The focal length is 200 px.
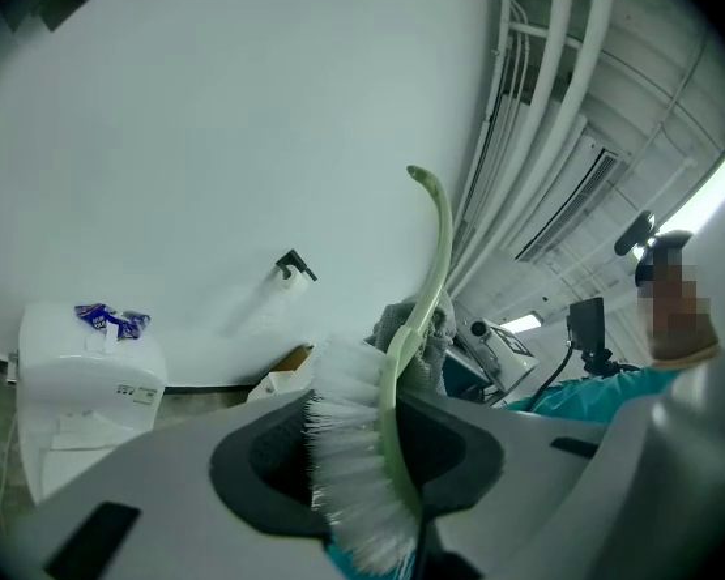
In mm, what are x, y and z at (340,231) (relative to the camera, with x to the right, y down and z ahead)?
(-109, -290, 953)

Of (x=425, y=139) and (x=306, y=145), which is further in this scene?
(x=425, y=139)

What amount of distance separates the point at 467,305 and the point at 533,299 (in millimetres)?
1589

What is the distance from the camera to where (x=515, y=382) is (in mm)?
164

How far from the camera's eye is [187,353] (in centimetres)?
72.6

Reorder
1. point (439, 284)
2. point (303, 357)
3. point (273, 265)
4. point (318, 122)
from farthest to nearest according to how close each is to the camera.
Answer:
1. point (303, 357)
2. point (273, 265)
3. point (318, 122)
4. point (439, 284)

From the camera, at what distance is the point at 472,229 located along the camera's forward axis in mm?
1900

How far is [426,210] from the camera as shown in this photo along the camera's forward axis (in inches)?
57.12

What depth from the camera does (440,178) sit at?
4.055 ft

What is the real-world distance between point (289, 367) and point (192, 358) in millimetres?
824

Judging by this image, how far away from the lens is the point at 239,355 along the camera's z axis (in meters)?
1.062

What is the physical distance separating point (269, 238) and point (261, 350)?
869mm

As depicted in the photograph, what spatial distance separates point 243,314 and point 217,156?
703mm

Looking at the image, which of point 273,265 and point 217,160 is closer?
point 217,160

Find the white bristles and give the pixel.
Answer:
[345, 457]

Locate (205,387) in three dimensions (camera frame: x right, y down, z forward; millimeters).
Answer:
(-1038, 650, 1005)

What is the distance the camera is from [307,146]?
537 millimetres

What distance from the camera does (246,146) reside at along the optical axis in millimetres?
414
